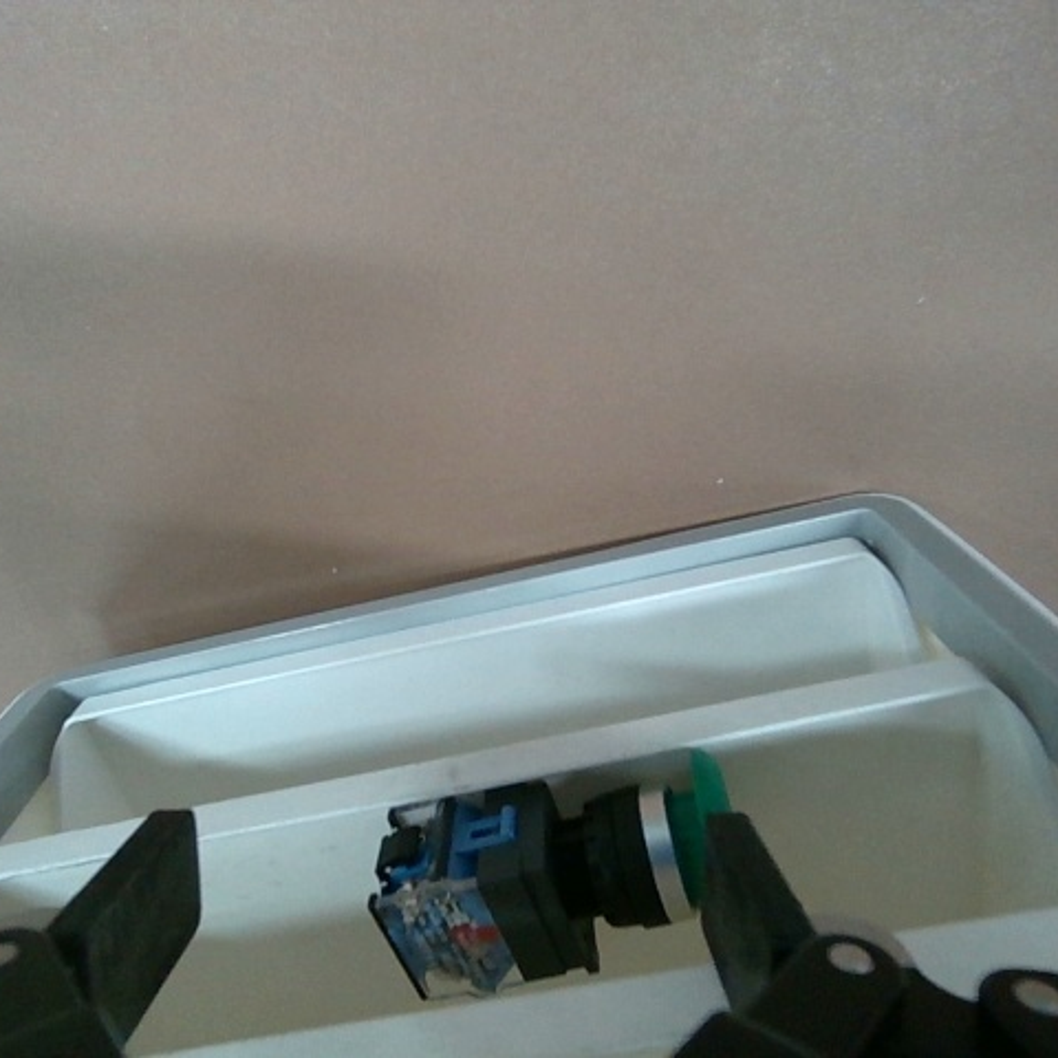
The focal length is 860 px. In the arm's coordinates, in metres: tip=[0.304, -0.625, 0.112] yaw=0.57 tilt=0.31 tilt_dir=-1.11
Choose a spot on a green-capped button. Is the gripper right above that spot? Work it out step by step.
Green-capped button: at (541, 880)
Where the gripper would land: (458, 782)
Error right in the image ≈ 0.017 m
Error up in the image ≈ -0.005 m
Image right, in the arm's axes = (cos(yaw), sin(yaw)) = (cos(0.57), sin(0.57)) = (0.842, 0.540)
Image up, in the arm's axes = (-sin(yaw), cos(yaw)) = (-0.540, 0.842)
Move = error right · image right + error up · image up = 0.017 · (0.842, 0.540) + (-0.005) · (-0.540, 0.842) = (0.017, 0.005) m
New position = tip + move = (0.304, -0.625) + (0.017, 0.005) = (0.321, -0.620) m
Distance to move = √(0.017² + 0.005²) = 0.018 m
Lined up (within 0.02 m)? 0.018 < 0.02, so yes
